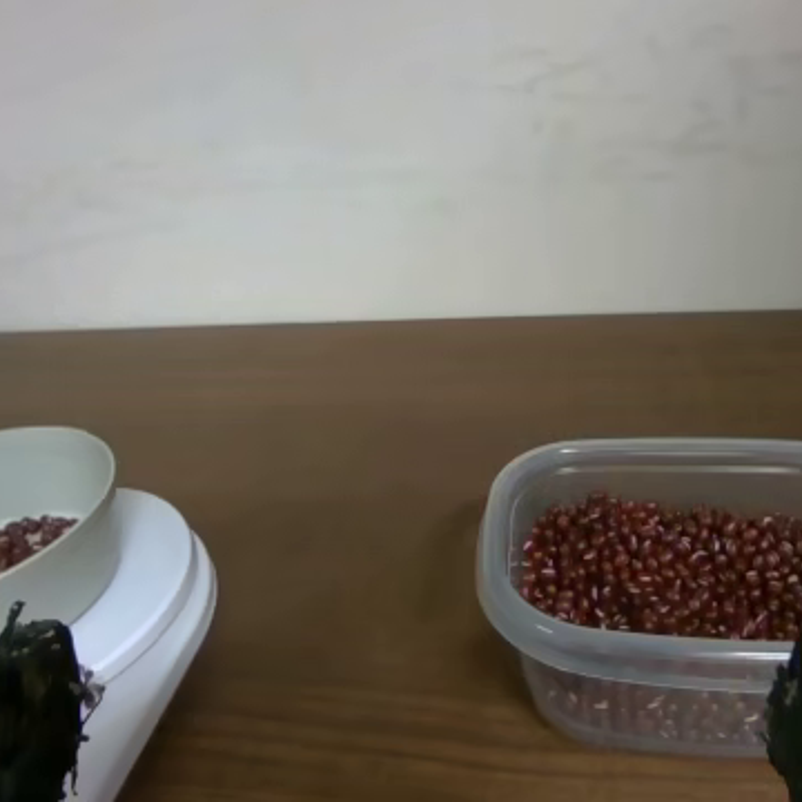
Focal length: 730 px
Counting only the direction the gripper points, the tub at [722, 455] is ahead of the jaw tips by 8 in.
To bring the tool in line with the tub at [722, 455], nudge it right.
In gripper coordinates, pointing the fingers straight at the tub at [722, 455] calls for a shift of 5 in to the right and 3 in down.
